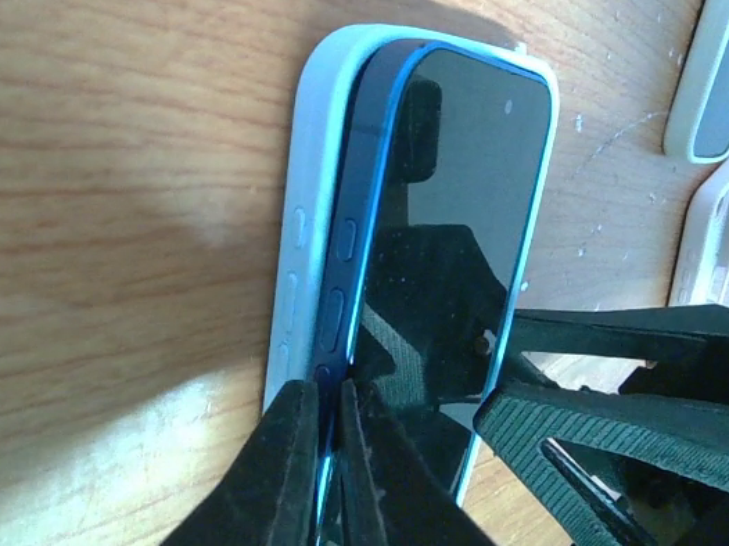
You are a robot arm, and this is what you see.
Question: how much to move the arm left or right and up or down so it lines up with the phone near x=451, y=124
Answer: right 2.2 cm, up 4.6 cm

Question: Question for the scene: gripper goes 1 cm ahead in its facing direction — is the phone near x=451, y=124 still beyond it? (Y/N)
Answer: Y

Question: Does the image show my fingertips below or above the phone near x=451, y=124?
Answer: below

